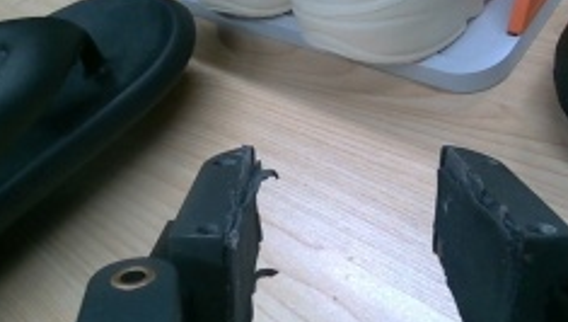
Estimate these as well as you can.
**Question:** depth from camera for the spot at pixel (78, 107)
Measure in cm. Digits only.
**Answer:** 25.3

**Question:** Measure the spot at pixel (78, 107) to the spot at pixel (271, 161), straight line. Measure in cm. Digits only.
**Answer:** 9.5

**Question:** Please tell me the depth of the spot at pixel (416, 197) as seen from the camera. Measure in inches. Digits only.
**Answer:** 8.6

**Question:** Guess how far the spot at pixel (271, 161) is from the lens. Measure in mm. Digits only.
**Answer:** 259

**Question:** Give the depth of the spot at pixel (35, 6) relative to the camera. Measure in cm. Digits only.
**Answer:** 46.0

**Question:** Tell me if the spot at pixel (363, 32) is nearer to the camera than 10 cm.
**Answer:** no

